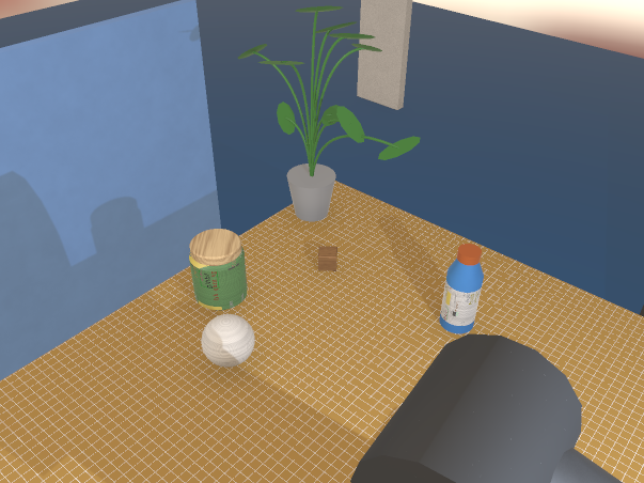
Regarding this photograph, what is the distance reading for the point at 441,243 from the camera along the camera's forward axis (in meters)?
1.029

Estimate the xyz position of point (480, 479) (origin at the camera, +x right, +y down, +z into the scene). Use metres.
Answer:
(0.076, 0.114, 0.297)

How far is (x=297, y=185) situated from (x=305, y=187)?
1.5 cm

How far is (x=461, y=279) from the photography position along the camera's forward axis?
31.83 inches

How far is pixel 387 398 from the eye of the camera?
2.527 ft

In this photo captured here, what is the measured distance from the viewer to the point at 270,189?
9.684 feet

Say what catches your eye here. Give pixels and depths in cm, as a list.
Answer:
- cube (327, 259): 95.4 cm
- bottle (462, 290): 81.4 cm
- ball (228, 340): 77.0 cm
- jar (218, 269): 84.7 cm

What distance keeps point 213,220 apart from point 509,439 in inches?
49.51

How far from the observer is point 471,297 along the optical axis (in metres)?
0.822

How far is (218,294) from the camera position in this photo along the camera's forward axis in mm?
871

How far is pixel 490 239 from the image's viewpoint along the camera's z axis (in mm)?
2646

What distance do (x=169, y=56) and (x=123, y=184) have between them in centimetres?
26.5

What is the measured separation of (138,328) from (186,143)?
58.8 centimetres

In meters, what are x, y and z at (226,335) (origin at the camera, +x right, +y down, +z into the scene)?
(-0.115, 0.114, 0.771)

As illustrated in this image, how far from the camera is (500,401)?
33.1cm
